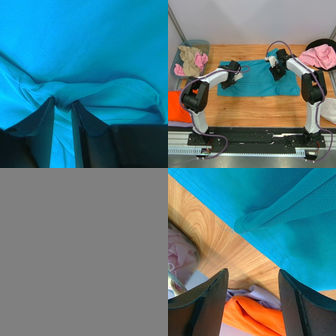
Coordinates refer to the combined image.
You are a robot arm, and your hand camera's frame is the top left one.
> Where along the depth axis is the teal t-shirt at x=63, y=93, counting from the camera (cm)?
15.4 centimeters
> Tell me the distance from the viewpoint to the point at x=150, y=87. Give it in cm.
16.3 centimeters
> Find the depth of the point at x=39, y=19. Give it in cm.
13.3 centimeters
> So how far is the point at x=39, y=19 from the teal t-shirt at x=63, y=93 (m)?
0.074 meters
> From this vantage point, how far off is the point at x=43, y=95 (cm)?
15.4 centimeters
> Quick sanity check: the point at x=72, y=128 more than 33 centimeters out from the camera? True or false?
false
